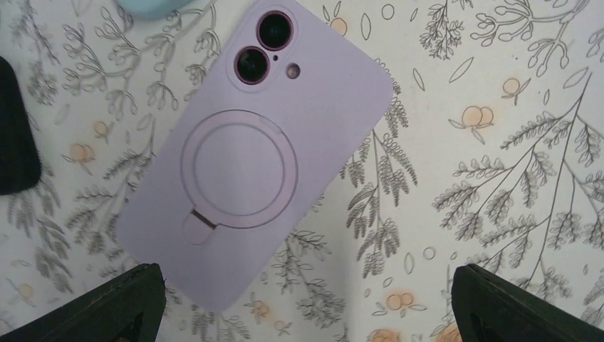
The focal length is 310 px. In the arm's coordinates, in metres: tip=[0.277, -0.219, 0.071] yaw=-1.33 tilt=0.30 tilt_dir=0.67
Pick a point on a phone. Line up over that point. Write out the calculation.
Phone: pixel (19, 159)
Going straight down, the gripper lands at: (325, 217)
Offset right in the image ≈ -0.166 m
Offset up in the image ≈ 0.032 m
Image right, in the arm's axes = (cos(yaw), sin(yaw)) = (cos(-1.33), sin(-1.33)) = (0.238, -0.971)
Image up, in the arm's axes = (-sin(yaw), cos(yaw)) = (0.971, 0.238)
Move = offset right × image right + offset up × image up = -0.166 × (0.238, -0.971) + 0.032 × (0.971, 0.238) = (-0.008, 0.169) m
Target = tip + move = (0.277, -0.219) + (-0.008, 0.169) = (0.269, -0.050) m
Length of the move = √((-0.008)² + 0.169²) = 0.169 m
Lined up to begin with (within 0.02 m)? 0.169 ≥ 0.02, so no
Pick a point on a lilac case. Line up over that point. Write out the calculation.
Lilac case: pixel (265, 138)
Going straight down, the gripper lands at: (325, 217)
Offset right in the image ≈ -0.029 m
Offset up in the image ≈ 0.040 m
Image right, in the arm's axes = (cos(yaw), sin(yaw)) = (cos(-1.33), sin(-1.33)) = (0.238, -0.971)
Image up, in the arm's axes = (-sin(yaw), cos(yaw)) = (0.971, 0.238)
Move = offset right × image right + offset up × image up = -0.029 × (0.238, -0.971) + 0.040 × (0.971, 0.238) = (0.032, 0.038) m
Target = tip + move = (0.277, -0.219) + (0.032, 0.038) = (0.309, -0.181) m
Length of the move = √(0.032² + 0.038²) = 0.050 m
Lined up to begin with (within 0.02 m)? 0.050 ≥ 0.02, so no
